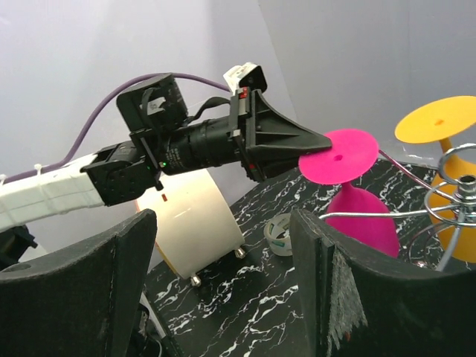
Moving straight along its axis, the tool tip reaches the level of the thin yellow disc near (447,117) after 13.8 cm.
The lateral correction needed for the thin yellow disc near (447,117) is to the right.
